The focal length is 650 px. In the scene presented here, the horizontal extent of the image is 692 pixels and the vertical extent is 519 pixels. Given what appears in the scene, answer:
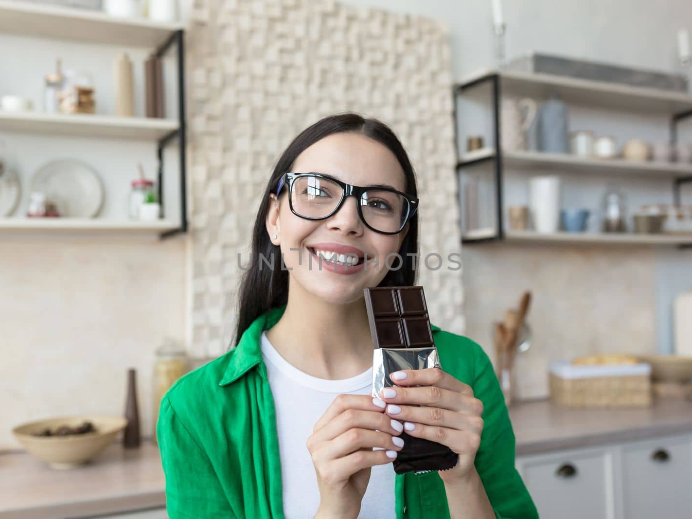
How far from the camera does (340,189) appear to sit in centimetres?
104

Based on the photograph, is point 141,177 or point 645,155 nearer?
point 141,177

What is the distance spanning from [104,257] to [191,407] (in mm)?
1262

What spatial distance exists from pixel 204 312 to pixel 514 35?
1827 mm

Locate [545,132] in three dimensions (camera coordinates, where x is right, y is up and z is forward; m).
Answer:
(0.84, 0.54, 2.72)

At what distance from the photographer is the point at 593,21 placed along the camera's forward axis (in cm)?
307

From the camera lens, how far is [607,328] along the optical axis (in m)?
3.02

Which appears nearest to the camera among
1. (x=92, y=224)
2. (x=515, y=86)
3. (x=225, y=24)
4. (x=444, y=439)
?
(x=444, y=439)

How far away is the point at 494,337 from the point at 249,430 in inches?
70.6

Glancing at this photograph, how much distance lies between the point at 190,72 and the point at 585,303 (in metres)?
1.99

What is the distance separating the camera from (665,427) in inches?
90.4

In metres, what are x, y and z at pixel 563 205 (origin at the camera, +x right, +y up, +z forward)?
(0.99, 0.25, 2.93)

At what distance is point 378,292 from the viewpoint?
36.2 inches

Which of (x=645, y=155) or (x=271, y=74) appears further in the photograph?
(x=645, y=155)

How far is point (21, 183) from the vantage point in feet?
6.69

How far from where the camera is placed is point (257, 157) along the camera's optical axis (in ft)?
7.57

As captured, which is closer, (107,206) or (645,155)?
(107,206)

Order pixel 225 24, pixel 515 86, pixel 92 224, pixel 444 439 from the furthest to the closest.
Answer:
pixel 515 86 > pixel 225 24 > pixel 92 224 > pixel 444 439

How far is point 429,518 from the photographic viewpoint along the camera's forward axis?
1107mm

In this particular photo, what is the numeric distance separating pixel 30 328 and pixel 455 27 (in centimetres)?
202

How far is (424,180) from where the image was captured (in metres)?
2.58

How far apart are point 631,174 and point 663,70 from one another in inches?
24.3

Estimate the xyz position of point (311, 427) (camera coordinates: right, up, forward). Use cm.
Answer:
(-6, -28, 109)
